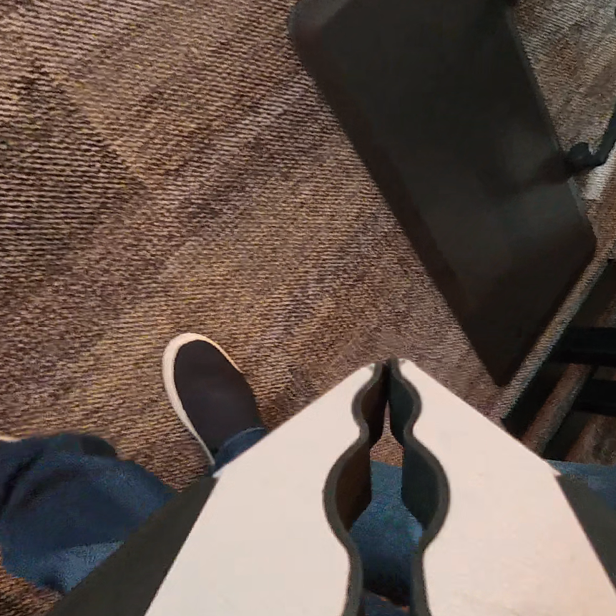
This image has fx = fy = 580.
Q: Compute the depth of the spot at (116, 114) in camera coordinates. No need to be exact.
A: 84 centimeters
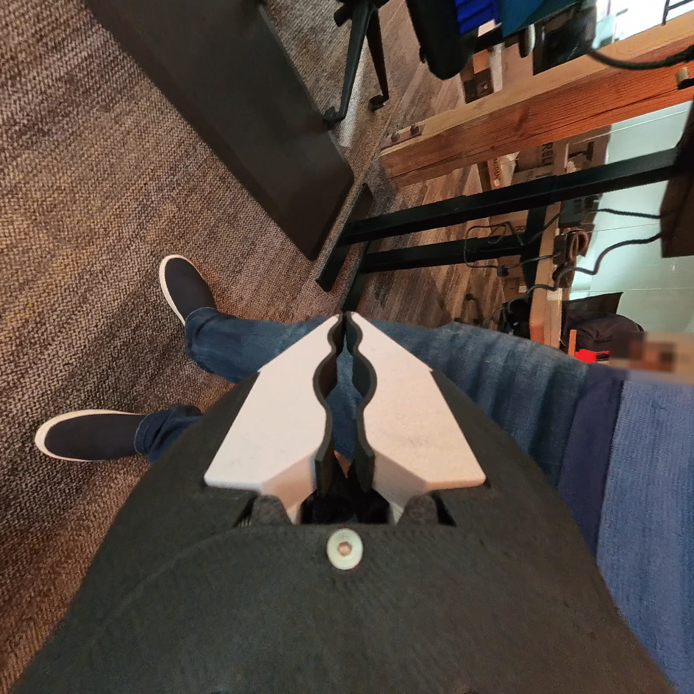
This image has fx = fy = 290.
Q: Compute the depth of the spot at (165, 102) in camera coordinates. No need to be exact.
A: 71 centimeters
